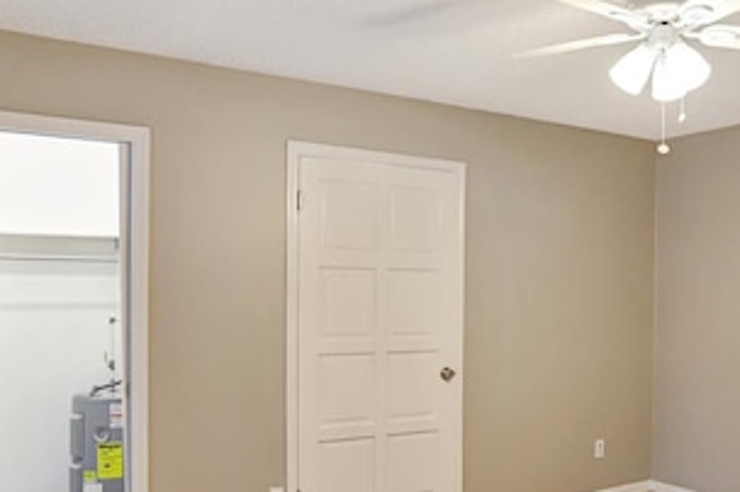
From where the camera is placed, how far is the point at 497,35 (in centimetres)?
324

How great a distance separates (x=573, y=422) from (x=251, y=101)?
9.04ft

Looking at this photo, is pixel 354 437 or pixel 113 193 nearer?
pixel 354 437

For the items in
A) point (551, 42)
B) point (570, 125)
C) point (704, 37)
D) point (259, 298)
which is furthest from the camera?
point (570, 125)

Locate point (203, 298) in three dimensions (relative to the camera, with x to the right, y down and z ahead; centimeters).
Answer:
(-76, 25, 383)

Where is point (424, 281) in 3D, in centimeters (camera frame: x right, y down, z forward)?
(32, 20, 439)

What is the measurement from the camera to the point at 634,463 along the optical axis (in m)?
5.04

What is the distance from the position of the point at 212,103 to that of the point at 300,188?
1.89ft

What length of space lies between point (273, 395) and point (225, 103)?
144cm

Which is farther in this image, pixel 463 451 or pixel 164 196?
pixel 463 451

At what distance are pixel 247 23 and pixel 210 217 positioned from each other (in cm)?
100

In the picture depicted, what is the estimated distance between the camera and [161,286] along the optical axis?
3.74 metres

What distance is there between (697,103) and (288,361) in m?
2.64

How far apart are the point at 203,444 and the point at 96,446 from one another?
1.22 m

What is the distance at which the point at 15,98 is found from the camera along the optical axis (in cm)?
354

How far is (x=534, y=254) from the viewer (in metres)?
4.75

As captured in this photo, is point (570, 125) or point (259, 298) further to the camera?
point (570, 125)

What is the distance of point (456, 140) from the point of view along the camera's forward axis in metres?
4.51

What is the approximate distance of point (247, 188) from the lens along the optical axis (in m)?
3.95

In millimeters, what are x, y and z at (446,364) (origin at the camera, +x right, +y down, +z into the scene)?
(451, 683, 4431)

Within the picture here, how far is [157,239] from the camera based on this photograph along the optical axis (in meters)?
3.75

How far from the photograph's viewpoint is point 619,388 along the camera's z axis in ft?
16.4

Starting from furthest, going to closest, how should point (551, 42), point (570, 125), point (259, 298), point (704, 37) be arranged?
point (570, 125) → point (259, 298) → point (551, 42) → point (704, 37)
